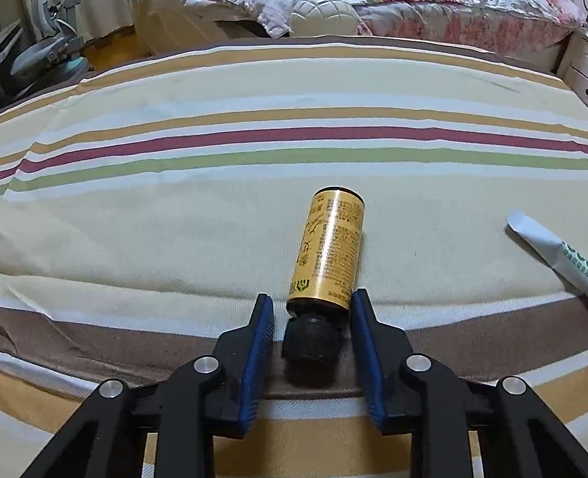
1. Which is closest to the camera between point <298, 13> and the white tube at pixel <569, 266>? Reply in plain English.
The white tube at pixel <569, 266>, it seems.
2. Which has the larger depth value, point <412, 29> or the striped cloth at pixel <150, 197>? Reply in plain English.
Point <412, 29>, I'd say.
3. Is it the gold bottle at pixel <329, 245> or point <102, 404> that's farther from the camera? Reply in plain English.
That's the gold bottle at pixel <329, 245>.
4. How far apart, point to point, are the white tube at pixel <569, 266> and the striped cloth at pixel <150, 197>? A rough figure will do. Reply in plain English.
Just about 0.22 m.
